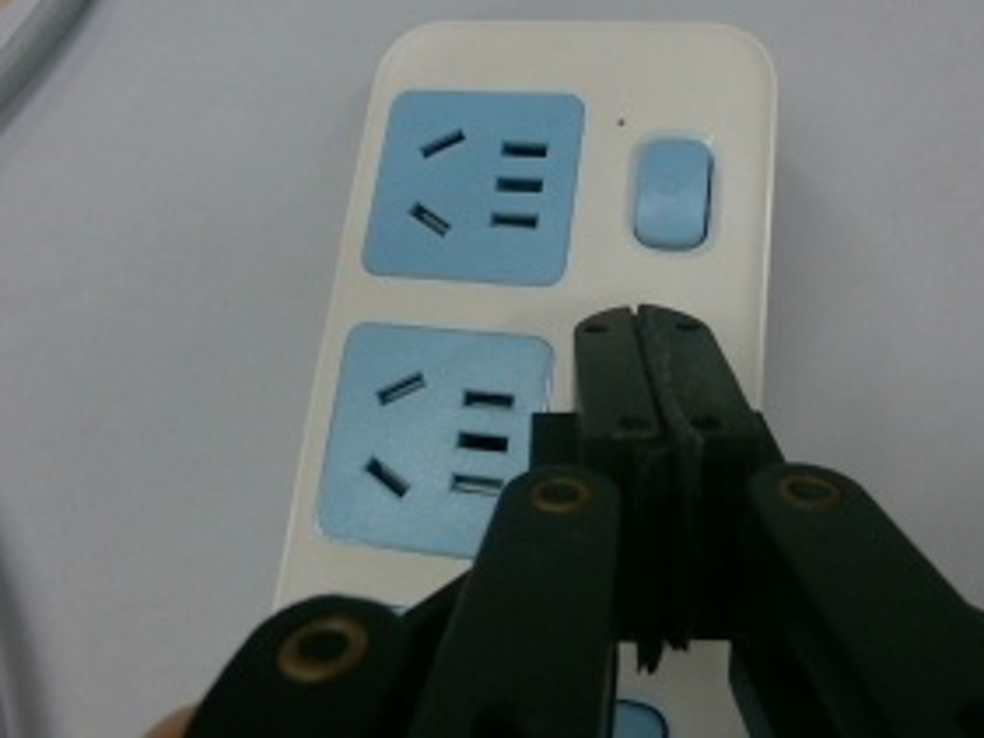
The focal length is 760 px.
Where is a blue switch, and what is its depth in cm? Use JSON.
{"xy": [667, 194], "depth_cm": 11.8}
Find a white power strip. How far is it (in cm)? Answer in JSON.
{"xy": [569, 267], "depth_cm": 11.9}
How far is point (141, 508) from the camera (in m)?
0.151
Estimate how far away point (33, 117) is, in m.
0.181
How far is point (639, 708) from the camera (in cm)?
8.9
